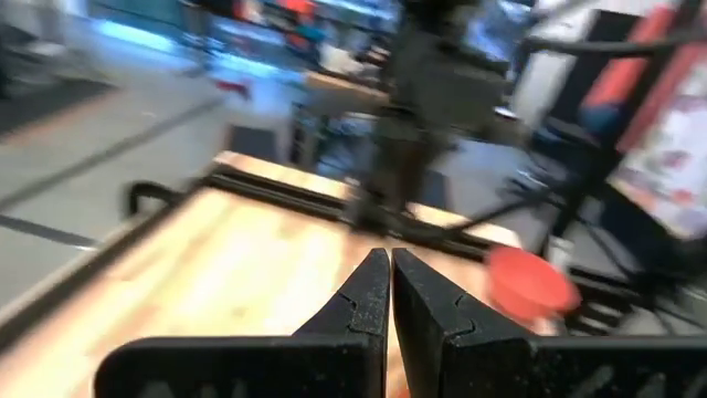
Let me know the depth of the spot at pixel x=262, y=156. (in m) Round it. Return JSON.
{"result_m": 3.06}
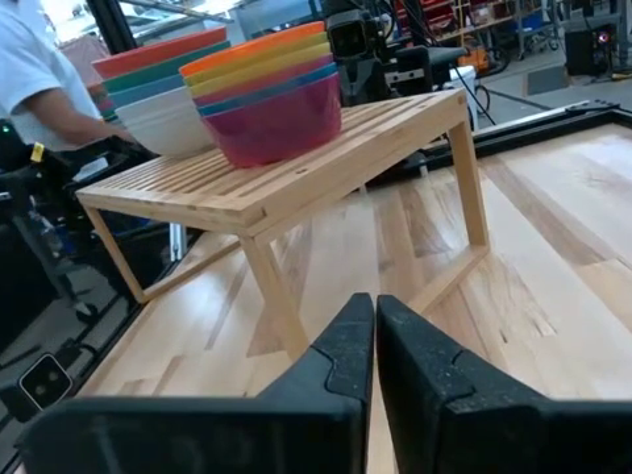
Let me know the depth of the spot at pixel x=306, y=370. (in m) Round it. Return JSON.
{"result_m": 0.07}
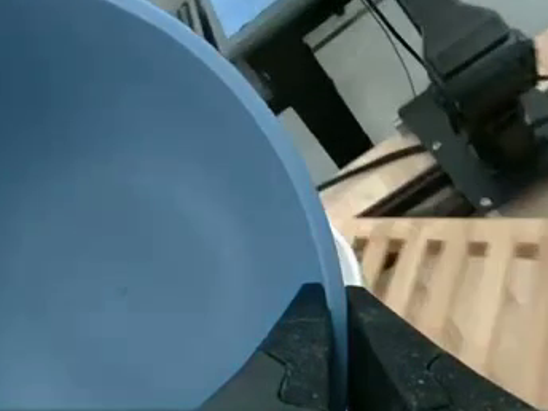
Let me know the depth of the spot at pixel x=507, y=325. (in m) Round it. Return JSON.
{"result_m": 0.26}
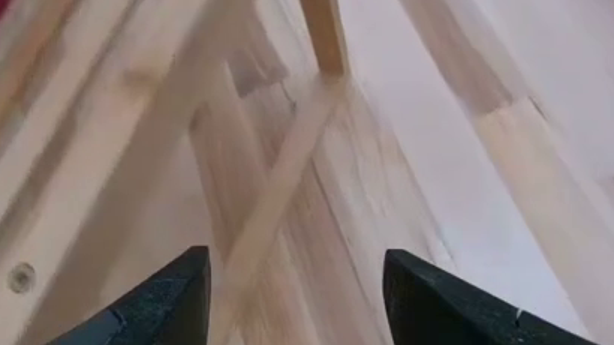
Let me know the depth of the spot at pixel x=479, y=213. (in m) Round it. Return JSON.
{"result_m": 0.30}
